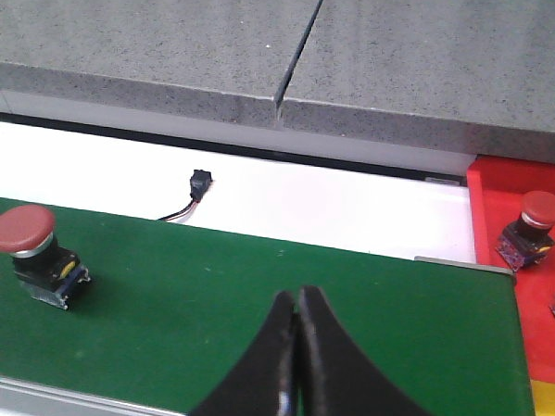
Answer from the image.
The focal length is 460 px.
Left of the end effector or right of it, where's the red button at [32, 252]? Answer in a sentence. The red button at [32, 252] is positioned to the gripper's left.
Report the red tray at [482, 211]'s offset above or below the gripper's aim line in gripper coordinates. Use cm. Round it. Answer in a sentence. The TCP, moving up or down in the end effector's frame to center on the red tray at [482, 211], needs to go 10cm down.
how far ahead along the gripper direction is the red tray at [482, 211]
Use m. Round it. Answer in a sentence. Only counting the approach direction, the red tray at [482, 211] is forward of the fingertip plane by 0.33m.
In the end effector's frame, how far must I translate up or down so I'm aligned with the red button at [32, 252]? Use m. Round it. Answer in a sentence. The up/down offset of the red button at [32, 252] from the tool axis, in the tool frame, is 0.06m down.
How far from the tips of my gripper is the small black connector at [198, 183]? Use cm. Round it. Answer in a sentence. The gap from the gripper tips to the small black connector at [198, 183] is around 41cm.
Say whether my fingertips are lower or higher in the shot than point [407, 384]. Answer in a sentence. The fingertips are higher in the shot.
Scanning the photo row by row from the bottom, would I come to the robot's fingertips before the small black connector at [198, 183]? Yes.
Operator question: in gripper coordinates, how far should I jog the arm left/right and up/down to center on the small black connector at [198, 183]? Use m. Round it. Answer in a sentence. The in-plane displacement from the gripper axis to the small black connector at [198, 183] amounts to 0.11m to the left and 0.09m down.
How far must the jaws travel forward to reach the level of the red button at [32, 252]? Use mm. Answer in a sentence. The axial distance from the jaws to the red button at [32, 252] is 166mm.
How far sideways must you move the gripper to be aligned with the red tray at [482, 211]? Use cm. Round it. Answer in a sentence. Laterally, the red tray at [482, 211] lies away from the gripper tips by 18cm to the right.
